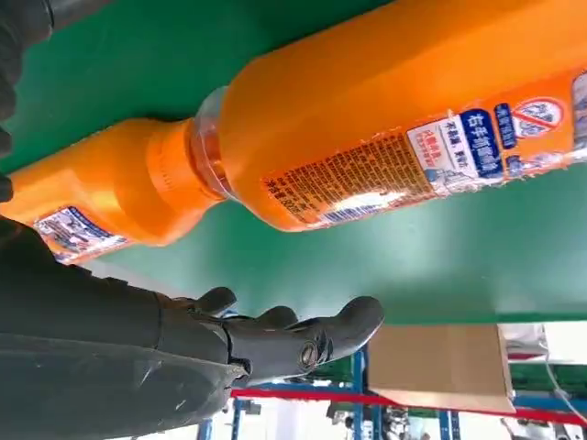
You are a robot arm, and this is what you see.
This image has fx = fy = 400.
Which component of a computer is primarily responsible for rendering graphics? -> The graphics processing unit (GPU)
How much distance separates the camera from the bottles seen at (444,119)? -> Approximately 5.4 inches.
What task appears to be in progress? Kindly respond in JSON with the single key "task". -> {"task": "handling orange bottles on a green surface with a robotic hand"}
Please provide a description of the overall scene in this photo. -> Two orange plastic bottles with printed labels lie on a green surface, with dark robotic fingers visible at the left side of the view. In the background, there is a cardboard box along with blue and red structures resembling shelving or framework.
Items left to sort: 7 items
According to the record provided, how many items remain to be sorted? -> 7 items
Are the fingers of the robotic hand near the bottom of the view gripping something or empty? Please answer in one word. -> Empty
